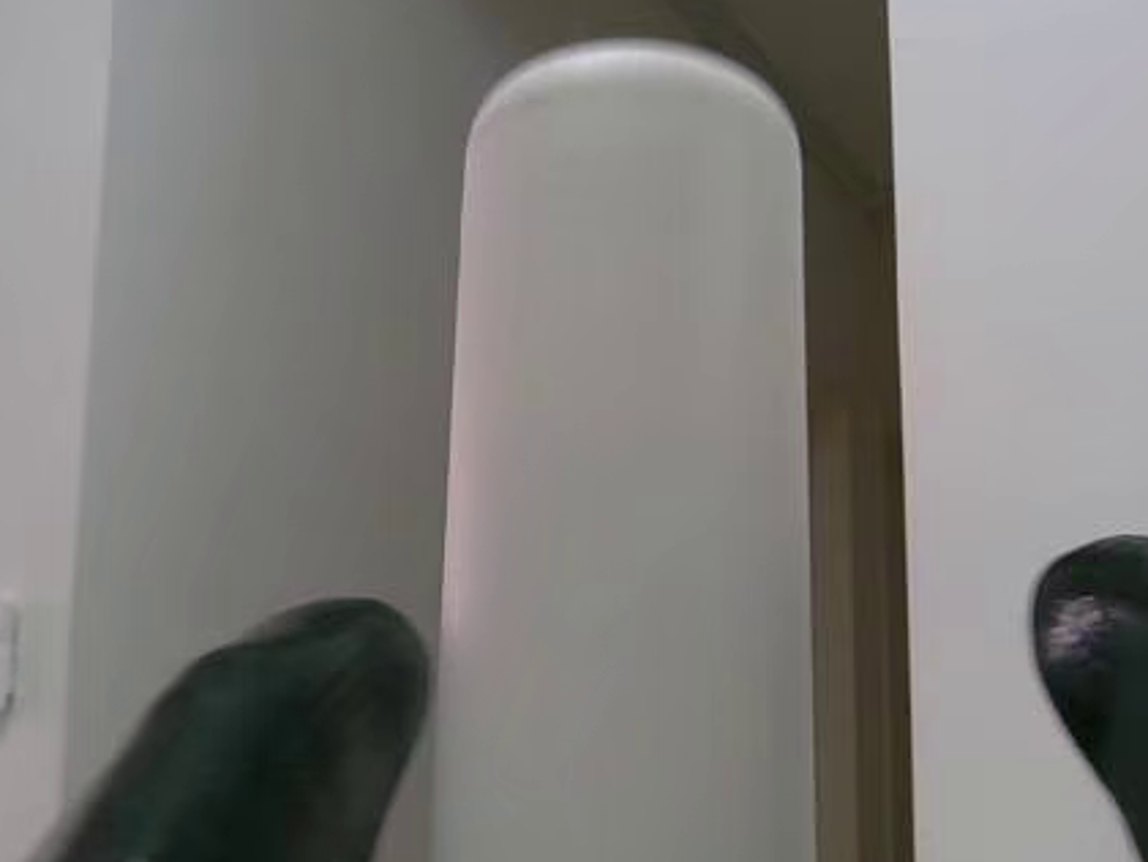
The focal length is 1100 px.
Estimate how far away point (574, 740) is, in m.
0.091
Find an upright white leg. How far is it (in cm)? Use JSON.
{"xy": [628, 571], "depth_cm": 9.0}
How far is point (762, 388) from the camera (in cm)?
9.8
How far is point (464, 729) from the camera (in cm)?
9.9
